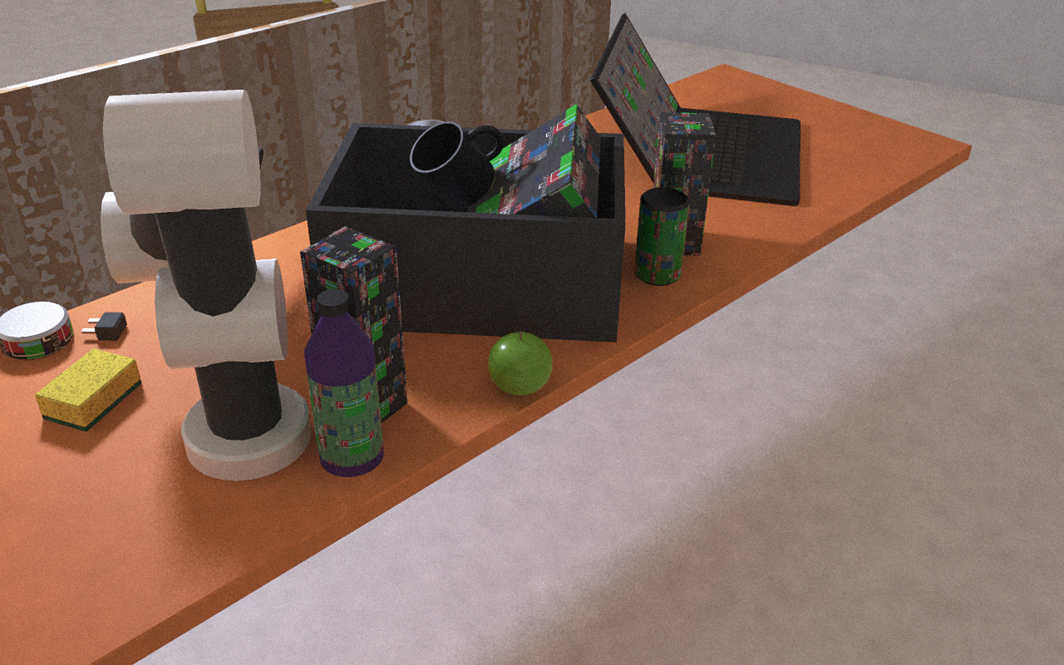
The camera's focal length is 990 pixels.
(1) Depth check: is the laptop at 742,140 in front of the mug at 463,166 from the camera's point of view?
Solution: No
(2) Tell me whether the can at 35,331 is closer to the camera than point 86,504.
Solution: No
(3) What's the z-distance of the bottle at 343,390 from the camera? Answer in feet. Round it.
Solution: 3
